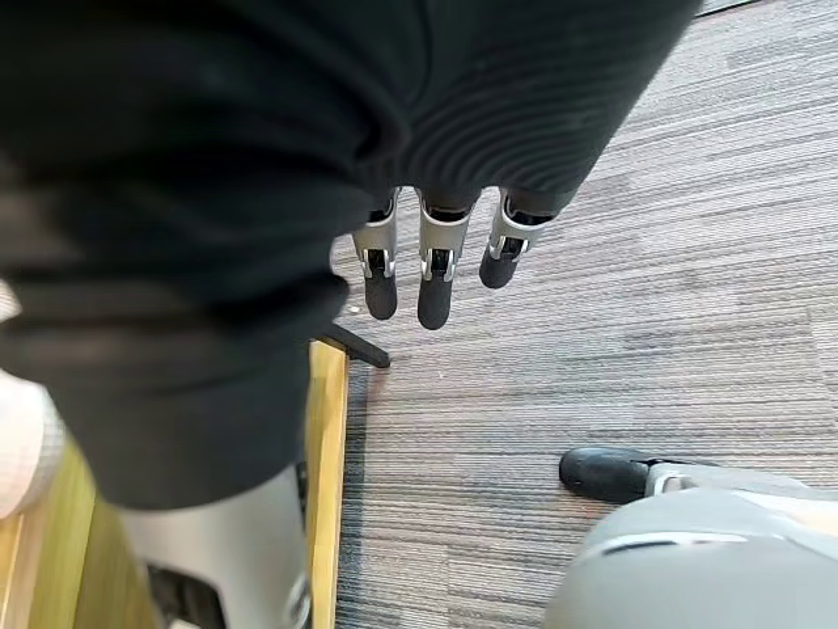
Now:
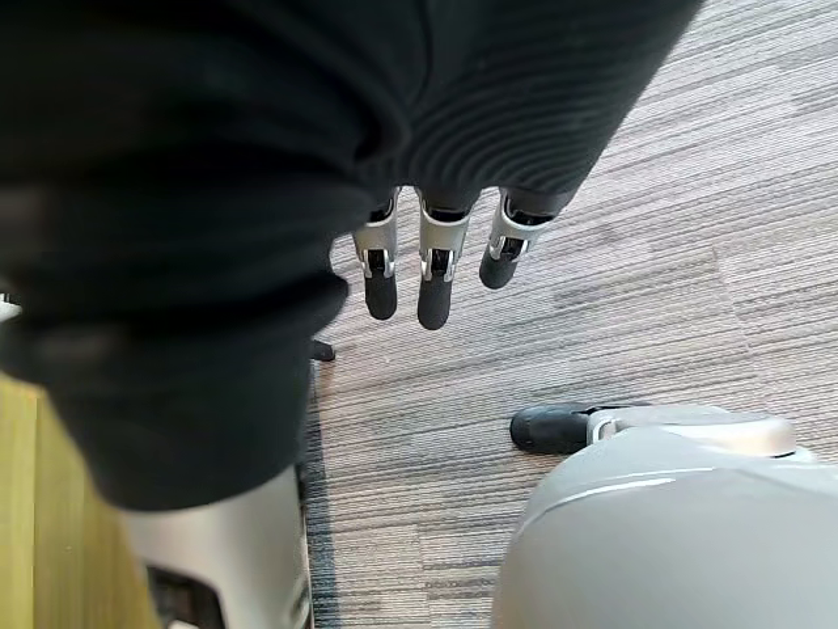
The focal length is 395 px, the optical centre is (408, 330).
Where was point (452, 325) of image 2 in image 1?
[510, 350]
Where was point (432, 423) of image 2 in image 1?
[478, 446]
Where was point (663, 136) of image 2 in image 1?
[763, 187]
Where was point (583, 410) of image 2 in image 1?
[642, 460]
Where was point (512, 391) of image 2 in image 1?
[567, 427]
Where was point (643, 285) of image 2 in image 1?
[725, 338]
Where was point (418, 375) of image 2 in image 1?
[469, 395]
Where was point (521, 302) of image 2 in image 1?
[588, 337]
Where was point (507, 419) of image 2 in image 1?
[557, 456]
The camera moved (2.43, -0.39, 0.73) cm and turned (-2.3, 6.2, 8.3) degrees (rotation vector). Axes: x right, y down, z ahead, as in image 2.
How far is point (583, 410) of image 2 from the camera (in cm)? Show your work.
Same point in image 1: (642, 460)
Lens distortion: small
With the camera's turn undone = (642, 460) rotated by (2.3, -6.2, -8.3) degrees = (599, 406)
Shift in x = 599 - 583 = 16 px
Pixels from centre = 599 - 408 = 191 px
Depth = (focal length * move right - pixels from centre * move ahead) / shift = (395 * 2.43 - 191 * 0.73) / 16 = (959.85 - 139.43) / 16 = 820.42 / 16 = 51.3 cm
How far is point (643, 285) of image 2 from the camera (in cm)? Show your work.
Same point in image 1: (725, 338)
Lens distortion: small
With the camera's turn undone = (725, 338) rotated by (2.3, -6.2, -8.3) degrees = (658, 283)
Shift in x = 658 - 643 = 15 px
Pixels from centre = 658 - 408 = 250 px
Depth = (focal length * move right - pixels from centre * move ahead) / shift = (395 * 2.43 - 250 * 0.73) / 15 = (959.85 - 182.5) / 15 = 777.35 / 15 = 51.8 cm
